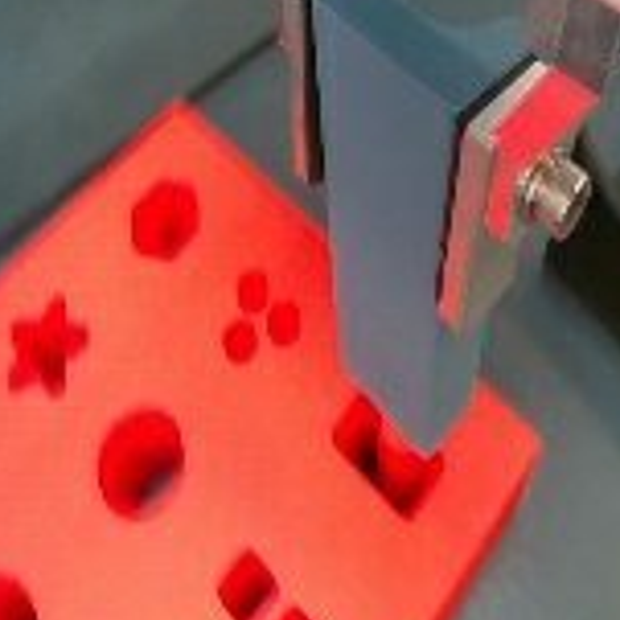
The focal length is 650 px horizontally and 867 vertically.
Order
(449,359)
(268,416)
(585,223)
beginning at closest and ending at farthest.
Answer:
(449,359) → (268,416) → (585,223)

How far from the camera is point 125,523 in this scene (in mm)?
257

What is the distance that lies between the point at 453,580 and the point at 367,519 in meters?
0.037

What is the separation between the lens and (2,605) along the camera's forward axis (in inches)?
10.44

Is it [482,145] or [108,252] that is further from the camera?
[108,252]

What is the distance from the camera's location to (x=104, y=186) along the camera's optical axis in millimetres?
332

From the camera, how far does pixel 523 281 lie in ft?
1.127

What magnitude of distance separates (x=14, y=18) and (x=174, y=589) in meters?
0.264

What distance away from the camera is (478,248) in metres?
0.118

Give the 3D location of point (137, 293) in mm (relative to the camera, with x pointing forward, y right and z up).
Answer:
(303, -79, 5)

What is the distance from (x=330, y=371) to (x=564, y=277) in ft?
0.476

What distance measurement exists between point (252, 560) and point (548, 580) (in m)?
0.133

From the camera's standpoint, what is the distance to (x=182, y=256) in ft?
1.013

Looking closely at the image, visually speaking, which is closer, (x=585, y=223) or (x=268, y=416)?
(x=268, y=416)

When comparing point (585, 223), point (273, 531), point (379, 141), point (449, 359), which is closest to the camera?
point (379, 141)

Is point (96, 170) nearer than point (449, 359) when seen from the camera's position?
No

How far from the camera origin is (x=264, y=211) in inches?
12.41

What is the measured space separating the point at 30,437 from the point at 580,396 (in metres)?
0.256

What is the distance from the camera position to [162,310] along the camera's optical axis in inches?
11.71

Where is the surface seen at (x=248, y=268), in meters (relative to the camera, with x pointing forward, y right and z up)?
(0.302, -0.028, 0.014)

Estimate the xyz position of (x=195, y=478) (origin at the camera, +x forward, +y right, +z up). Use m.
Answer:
(0.262, -0.046, -0.051)

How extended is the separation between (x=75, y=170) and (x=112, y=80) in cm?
4.6

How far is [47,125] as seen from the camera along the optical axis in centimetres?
38.5
